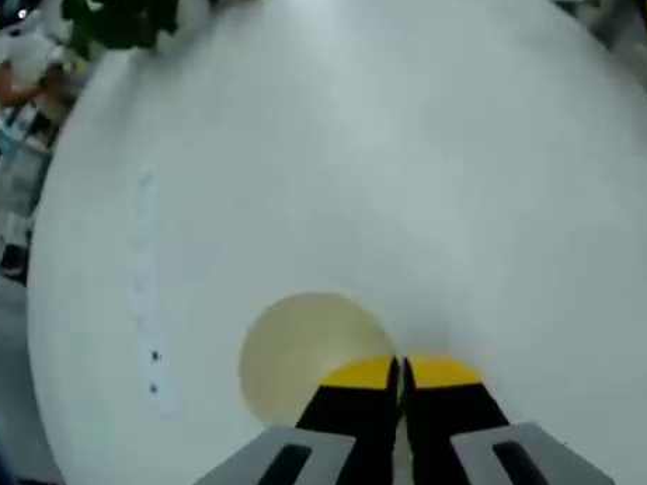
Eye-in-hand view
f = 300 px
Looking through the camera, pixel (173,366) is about 0.232 m away.
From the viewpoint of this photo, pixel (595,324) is 0.134 m away.
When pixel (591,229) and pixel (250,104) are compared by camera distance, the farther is pixel (250,104).
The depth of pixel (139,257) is 0.285 m.
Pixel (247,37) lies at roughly 0.365 m from the camera.
